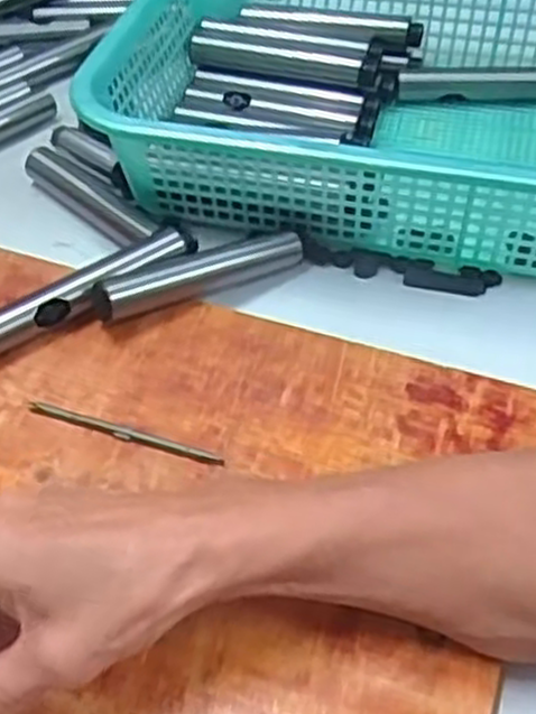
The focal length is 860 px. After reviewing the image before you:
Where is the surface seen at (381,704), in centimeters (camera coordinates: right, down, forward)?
(4.8, 14.9, 38.0)

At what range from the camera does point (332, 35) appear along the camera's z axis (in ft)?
2.30

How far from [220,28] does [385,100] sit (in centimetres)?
14.9

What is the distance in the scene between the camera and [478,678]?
15.27 inches

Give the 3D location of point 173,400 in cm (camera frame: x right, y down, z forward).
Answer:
(-5.4, 2.4, 48.6)

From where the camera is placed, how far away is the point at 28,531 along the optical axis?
0.34 meters

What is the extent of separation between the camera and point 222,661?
15.34 inches

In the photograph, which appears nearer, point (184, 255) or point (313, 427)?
point (313, 427)

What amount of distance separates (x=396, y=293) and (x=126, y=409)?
7.93 inches

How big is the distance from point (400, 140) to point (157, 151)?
0.676ft

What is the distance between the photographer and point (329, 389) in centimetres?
49.2

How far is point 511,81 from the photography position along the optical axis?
69.6 cm

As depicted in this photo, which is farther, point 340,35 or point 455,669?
point 340,35

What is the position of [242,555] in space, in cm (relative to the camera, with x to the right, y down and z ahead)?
(-1.1, 7.9, 34.8)

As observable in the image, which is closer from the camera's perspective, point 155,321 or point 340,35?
point 155,321

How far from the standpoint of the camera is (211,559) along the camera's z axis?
1.127 feet

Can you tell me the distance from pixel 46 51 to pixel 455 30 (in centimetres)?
34.9

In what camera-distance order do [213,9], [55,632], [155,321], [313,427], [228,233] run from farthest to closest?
[213,9]
[228,233]
[155,321]
[313,427]
[55,632]

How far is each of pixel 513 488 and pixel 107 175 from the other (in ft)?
1.26

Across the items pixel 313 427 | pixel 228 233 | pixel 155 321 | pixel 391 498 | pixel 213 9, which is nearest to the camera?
pixel 391 498

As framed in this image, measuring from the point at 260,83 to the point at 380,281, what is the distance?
0.697 ft

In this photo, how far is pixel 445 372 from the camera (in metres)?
0.50

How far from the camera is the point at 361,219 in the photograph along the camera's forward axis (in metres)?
0.56
